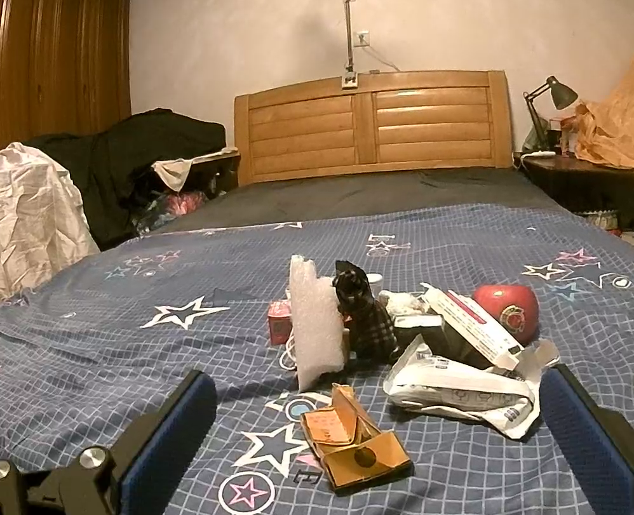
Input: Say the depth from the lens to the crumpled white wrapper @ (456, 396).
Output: The crumpled white wrapper @ (456, 396) appears at a camera distance of 0.288 m.
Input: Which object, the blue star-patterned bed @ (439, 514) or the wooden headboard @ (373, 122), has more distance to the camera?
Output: Checking the blue star-patterned bed @ (439, 514) against the wooden headboard @ (373, 122), the farther from the camera turns out to be the wooden headboard.
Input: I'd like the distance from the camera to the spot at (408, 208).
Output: The spot at (408, 208) sits 1.177 m from the camera.
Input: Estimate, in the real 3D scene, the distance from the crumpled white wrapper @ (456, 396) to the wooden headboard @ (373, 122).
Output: As the crow flies, the crumpled white wrapper @ (456, 396) to the wooden headboard @ (373, 122) is 1.872 m.
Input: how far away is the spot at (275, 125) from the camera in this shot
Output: From the viewpoint of this photo, the spot at (275, 125) is 2.106 m away.
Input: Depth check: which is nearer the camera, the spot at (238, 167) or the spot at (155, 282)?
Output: Looking at the spot at (238, 167) and the spot at (155, 282), the camera sits closer to the spot at (155, 282).
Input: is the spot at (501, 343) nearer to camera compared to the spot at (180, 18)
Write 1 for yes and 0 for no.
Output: 1
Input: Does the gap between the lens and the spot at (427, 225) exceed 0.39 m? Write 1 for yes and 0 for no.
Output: 1
